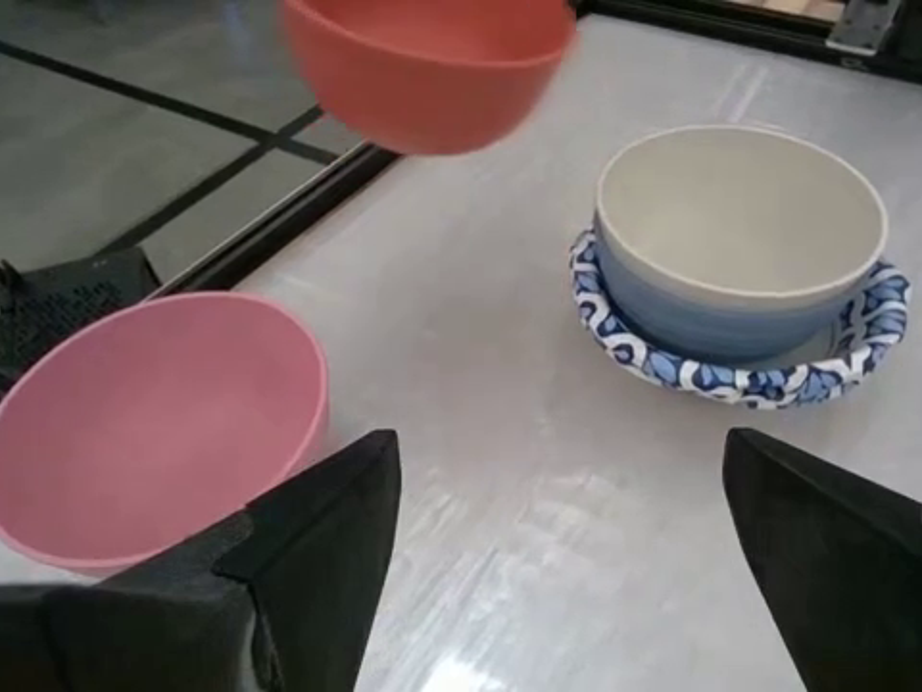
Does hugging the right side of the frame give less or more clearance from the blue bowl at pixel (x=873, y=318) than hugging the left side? Less
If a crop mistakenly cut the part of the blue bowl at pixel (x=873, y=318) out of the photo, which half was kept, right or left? Left
